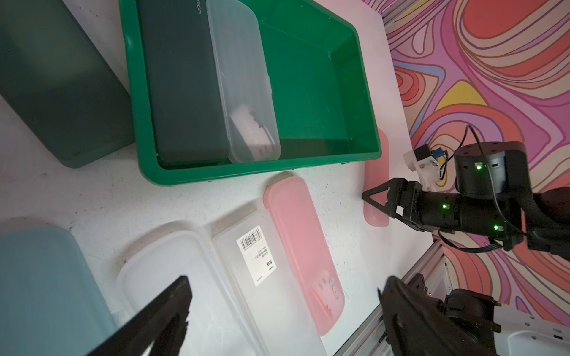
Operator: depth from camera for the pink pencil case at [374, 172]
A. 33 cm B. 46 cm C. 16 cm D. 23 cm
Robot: B. 46 cm
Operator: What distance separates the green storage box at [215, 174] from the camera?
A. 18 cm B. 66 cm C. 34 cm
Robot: A. 18 cm
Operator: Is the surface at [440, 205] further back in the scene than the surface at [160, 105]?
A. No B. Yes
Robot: B. Yes
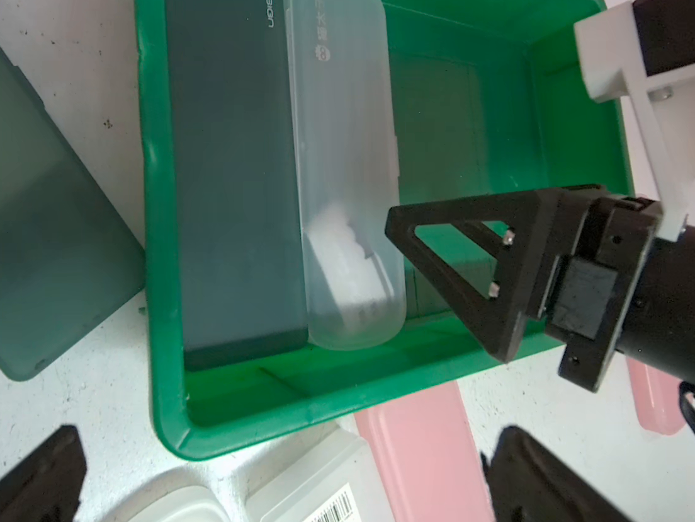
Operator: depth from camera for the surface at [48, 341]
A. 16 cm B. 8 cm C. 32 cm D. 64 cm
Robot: A. 16 cm
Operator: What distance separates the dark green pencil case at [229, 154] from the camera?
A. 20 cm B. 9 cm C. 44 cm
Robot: A. 20 cm
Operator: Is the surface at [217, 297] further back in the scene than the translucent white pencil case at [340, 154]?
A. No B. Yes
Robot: A. No
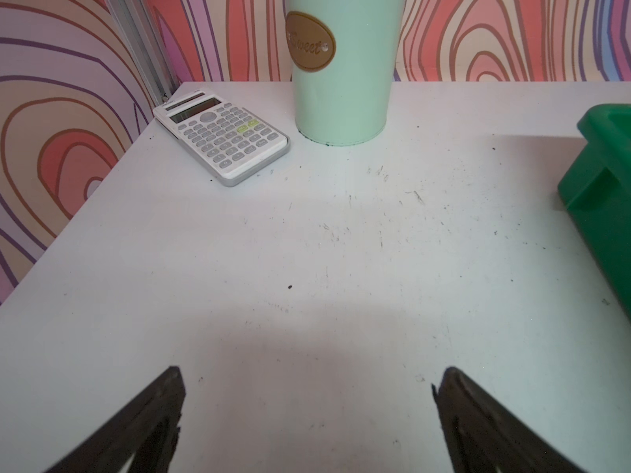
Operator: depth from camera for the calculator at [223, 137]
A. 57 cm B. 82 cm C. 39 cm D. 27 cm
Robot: D. 27 cm
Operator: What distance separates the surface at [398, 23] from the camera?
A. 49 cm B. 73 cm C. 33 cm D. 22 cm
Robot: D. 22 cm
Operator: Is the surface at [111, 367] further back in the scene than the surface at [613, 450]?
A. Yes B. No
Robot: A. Yes
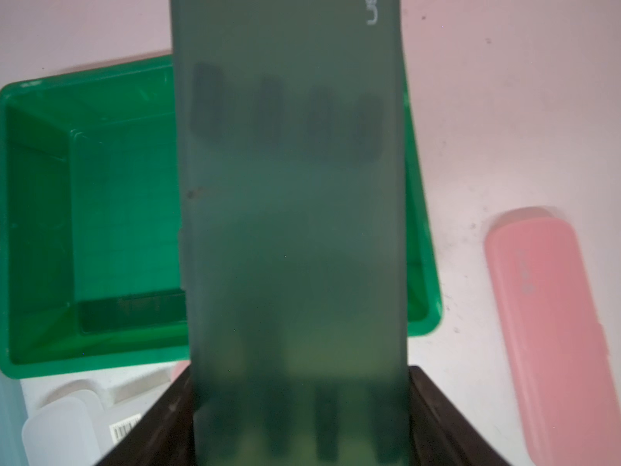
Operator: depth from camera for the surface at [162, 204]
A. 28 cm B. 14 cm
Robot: A. 28 cm
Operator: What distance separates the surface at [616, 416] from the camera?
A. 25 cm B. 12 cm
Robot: A. 25 cm
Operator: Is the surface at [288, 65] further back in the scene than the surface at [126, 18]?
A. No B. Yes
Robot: A. No
